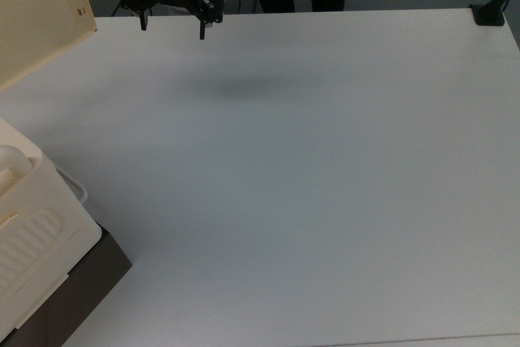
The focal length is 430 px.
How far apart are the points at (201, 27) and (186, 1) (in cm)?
6.2
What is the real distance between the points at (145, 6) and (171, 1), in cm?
4.2
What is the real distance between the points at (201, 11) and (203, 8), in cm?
2.1
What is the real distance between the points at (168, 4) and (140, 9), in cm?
4.7
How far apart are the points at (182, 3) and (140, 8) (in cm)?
7.0
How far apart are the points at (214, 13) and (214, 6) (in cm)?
1.4
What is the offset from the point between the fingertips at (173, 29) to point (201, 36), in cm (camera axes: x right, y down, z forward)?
4.5, 1.4, -0.7
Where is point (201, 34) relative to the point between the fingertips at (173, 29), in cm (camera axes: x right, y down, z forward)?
4.5, 1.2, -1.1
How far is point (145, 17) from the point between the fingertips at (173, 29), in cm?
4.9
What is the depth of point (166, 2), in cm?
62.7
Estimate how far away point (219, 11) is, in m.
0.631
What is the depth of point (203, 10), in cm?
65.7
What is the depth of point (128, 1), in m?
0.632
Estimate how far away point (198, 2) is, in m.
0.637
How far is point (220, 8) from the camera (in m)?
0.625
